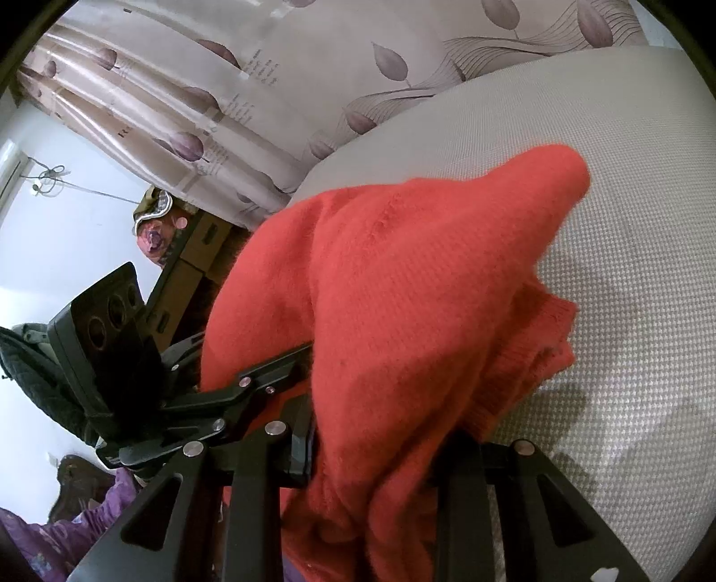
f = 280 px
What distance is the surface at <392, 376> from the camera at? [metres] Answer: I'd say 0.060 metres.
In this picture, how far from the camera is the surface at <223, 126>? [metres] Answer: Depth: 0.559 metres.
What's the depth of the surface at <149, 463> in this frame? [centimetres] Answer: I'd say 8.3 centimetres.
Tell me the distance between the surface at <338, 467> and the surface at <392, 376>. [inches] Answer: Around 1.2 inches, point to point.
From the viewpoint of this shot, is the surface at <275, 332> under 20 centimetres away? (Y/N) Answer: Y.
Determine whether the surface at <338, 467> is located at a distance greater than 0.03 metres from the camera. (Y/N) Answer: Y.
